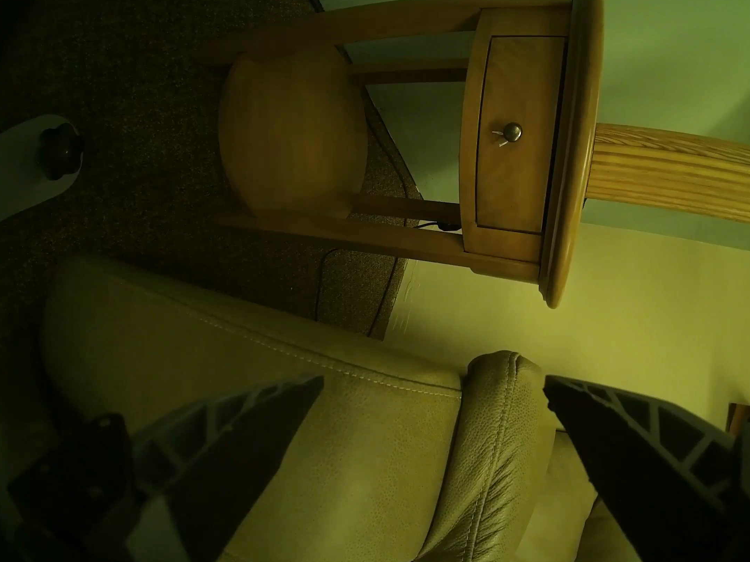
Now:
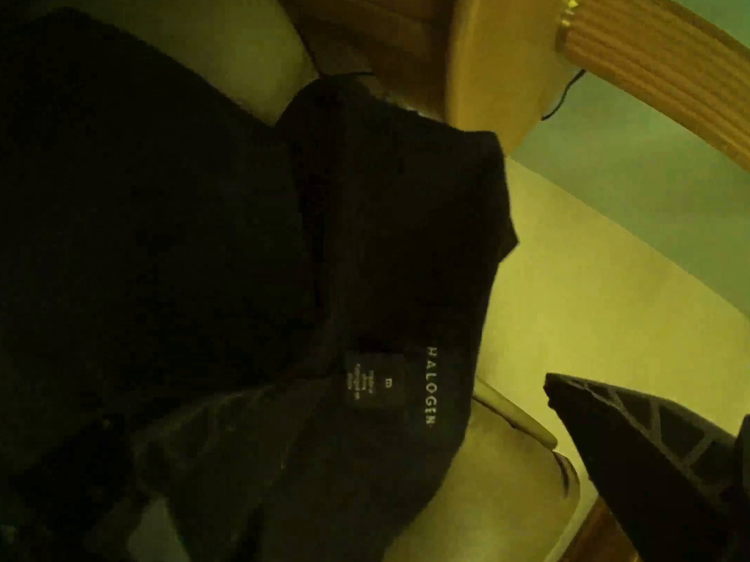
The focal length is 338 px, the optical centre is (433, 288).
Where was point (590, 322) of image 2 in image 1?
[656, 324]
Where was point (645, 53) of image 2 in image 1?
[648, 186]
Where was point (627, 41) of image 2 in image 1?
[633, 183]
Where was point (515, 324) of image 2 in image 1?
[595, 352]
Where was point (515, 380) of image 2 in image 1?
hidden
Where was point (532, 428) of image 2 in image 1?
hidden
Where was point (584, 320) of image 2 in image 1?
[650, 324]
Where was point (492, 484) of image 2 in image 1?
hidden
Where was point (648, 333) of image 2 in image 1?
[706, 311]
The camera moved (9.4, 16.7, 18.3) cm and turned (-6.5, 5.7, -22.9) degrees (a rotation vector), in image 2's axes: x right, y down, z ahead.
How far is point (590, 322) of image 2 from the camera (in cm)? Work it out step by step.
Same point in image 1: (656, 324)
Lens distortion: too large to triangulate
Estimated depth ≈ 108.3 cm
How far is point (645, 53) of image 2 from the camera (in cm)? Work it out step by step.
Same point in image 1: (648, 186)
Lens distortion: too large to triangulate
Estimated depth ≈ 30.4 cm
